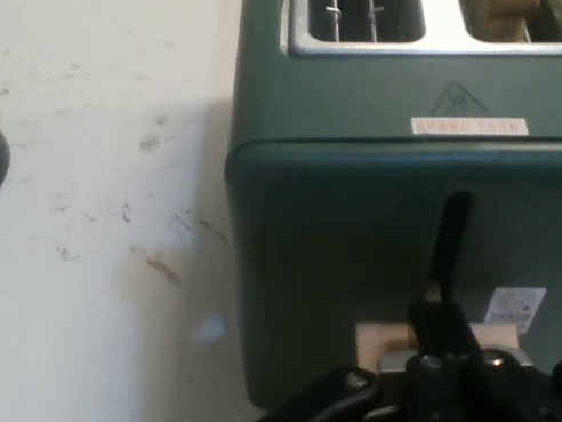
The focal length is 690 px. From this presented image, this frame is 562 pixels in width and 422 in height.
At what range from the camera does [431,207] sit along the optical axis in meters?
0.191

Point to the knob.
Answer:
(382, 345)

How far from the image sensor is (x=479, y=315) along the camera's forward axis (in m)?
0.230

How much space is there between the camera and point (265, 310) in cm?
23.0

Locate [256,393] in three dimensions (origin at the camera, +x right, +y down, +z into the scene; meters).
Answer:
(-0.010, 0.074, 0.278)

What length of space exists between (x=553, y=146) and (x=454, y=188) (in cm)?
2.8

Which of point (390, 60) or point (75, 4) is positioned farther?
point (75, 4)

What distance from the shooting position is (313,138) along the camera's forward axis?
18.3cm

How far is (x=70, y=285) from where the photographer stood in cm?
34.7

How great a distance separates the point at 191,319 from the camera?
13.10 inches

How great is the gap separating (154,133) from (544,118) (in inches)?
10.89

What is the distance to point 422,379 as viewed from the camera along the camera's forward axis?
0.426ft

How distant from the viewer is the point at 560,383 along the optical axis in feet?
0.436

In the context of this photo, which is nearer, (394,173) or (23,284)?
(394,173)

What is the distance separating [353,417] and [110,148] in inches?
12.34

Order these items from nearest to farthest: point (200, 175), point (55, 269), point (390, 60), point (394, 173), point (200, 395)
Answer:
point (394, 173), point (390, 60), point (200, 395), point (55, 269), point (200, 175)

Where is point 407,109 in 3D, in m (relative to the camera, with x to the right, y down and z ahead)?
(0.035, -0.028, 0.190)

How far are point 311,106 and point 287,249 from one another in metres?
0.043
